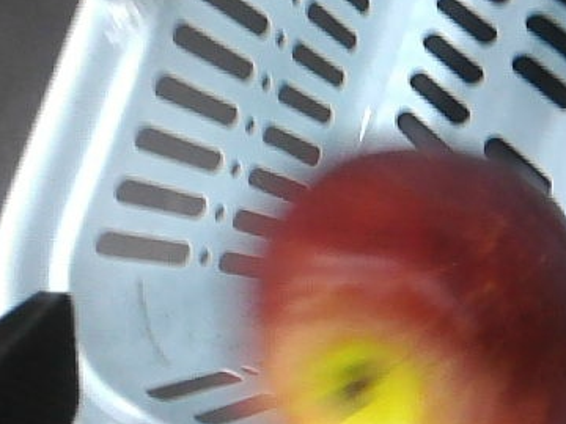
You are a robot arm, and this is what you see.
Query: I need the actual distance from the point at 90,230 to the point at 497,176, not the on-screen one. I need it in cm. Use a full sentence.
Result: distance from the point at 90,230 to the point at 497,176 is roughly 11.5cm
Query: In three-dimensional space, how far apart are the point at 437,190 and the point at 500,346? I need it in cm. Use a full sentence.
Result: The direct distance between the point at 437,190 and the point at 500,346 works out to 3.5cm.
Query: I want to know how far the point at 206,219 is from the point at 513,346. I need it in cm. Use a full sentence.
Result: The point at 206,219 and the point at 513,346 are 12.3cm apart.
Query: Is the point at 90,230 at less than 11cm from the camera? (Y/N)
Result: N
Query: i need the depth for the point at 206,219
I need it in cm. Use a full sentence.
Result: The point at 206,219 appears at a camera distance of 25.6cm.
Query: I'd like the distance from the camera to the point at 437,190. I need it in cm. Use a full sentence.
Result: The depth at the point at 437,190 is 17.0cm.
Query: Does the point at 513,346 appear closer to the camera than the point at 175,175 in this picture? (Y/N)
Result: Y
